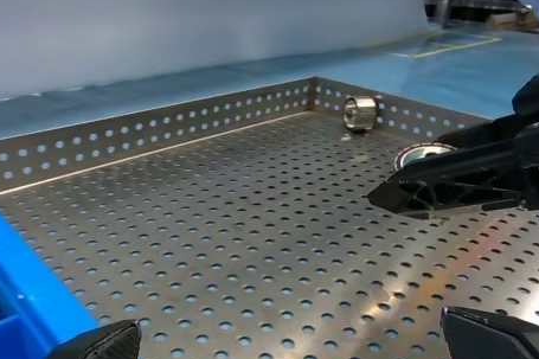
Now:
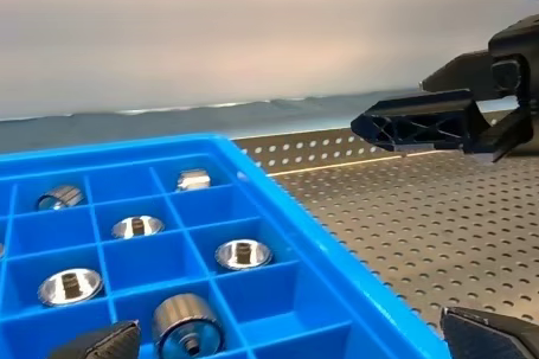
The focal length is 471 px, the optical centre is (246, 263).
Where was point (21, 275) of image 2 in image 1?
out of view
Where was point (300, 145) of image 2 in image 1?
[60, 143]
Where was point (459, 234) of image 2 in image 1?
[250, 225]
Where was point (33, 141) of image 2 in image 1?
out of view
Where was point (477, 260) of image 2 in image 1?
[271, 254]
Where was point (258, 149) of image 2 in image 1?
[3, 156]
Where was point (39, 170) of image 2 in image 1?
out of view
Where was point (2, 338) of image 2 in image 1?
out of view
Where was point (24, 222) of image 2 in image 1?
out of view
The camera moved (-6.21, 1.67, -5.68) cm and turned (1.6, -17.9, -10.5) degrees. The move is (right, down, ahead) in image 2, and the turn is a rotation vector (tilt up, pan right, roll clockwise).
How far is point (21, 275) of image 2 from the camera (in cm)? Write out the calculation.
In image 1: out of view, so can't triangulate
Depth by eye ≈ 25.4 cm
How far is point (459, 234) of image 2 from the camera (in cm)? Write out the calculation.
In image 1: (250, 225)
Lens distortion: small
Without the rotation = (250, 225) rotated by (-1.6, 17.9, 10.5) degrees = (408, 252)
Disparity in x = 408 − 459 = -51 px
Pixels from centre = 408 − 246 = 162 px
Depth = (focal length × move right − pixels from centre × move ahead) ÷ disparity = (471 × (-6.21) − 162 × (-5.68)) ÷ (-51) = (-2924.91 − (-920.16)) ÷ (-51) = -2004.75 ÷ (-51) = 39.3 cm
